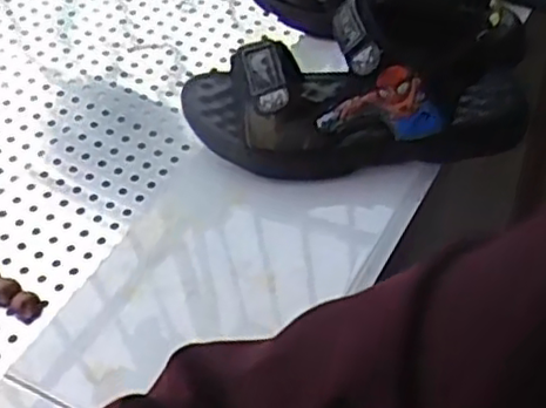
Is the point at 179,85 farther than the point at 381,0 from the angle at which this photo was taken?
Yes

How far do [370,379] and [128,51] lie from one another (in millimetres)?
642

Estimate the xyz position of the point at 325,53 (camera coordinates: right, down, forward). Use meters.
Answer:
(0.040, -0.115, 0.600)

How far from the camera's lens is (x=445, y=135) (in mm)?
478

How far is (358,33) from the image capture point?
480 mm

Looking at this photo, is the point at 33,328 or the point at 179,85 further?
the point at 179,85

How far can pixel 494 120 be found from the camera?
485mm

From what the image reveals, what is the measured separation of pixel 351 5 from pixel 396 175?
11.1 cm

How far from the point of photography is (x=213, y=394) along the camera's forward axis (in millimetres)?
253

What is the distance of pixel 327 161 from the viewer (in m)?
0.487

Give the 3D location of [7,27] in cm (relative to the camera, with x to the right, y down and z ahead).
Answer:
(-27.5, -18.3, 82.4)

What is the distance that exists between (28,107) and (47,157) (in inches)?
2.77

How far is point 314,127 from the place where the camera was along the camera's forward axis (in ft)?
1.571

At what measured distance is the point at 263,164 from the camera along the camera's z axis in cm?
49.1

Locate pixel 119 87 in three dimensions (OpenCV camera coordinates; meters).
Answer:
(-0.151, -0.115, 0.780)

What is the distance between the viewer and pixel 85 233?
659mm

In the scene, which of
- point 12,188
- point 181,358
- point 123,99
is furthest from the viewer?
point 123,99

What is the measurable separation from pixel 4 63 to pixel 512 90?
0.511 metres

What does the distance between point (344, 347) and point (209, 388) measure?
0.155 ft

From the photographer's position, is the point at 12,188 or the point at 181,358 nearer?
the point at 181,358

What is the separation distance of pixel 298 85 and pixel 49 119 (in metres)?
0.309

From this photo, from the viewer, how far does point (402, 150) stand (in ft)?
1.592

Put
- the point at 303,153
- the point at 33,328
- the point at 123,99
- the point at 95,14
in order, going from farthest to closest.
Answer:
1. the point at 95,14
2. the point at 123,99
3. the point at 33,328
4. the point at 303,153
